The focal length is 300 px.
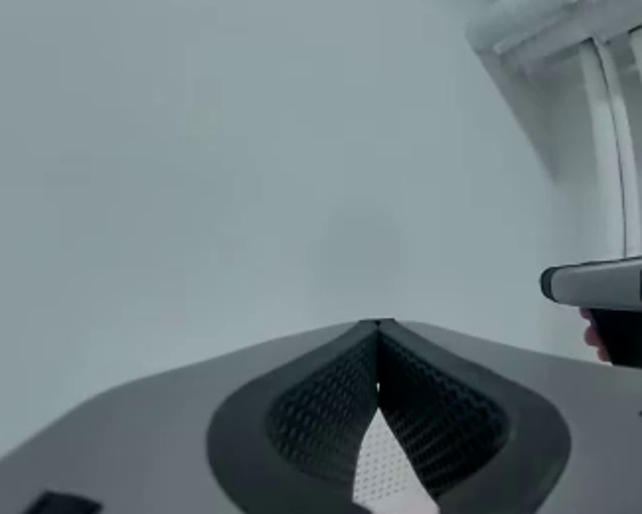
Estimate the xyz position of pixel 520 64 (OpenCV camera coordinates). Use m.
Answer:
(0.770, -0.720, 0.823)

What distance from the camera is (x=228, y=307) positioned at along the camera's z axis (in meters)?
0.587

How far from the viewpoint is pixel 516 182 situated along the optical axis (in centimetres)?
85.9

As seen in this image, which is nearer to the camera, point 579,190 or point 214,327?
point 214,327

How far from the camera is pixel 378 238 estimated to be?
2.258ft

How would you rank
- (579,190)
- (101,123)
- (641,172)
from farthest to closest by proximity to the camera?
(579,190), (641,172), (101,123)

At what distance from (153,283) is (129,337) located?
10.9 centimetres

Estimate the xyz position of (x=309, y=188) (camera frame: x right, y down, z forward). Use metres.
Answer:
(-0.027, -0.142, 0.623)

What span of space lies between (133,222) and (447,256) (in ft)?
2.374

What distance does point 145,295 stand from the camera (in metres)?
0.537

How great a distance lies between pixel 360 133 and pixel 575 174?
3.134 feet

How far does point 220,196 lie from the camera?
0.566m

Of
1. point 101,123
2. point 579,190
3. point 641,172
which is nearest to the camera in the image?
point 101,123

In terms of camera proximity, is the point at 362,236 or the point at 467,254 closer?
the point at 362,236

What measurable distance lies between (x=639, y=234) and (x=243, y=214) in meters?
1.055

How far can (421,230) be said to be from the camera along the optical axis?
0.730 m

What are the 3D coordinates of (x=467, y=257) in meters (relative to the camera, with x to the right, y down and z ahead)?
(0.408, 0.017, 0.790)

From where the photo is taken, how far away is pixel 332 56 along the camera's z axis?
0.615m

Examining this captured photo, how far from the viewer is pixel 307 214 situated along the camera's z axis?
2.055 feet

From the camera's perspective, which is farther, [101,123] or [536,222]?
[536,222]

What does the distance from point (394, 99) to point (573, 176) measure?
865mm

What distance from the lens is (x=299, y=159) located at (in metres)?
0.611

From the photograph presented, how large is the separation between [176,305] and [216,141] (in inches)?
12.50
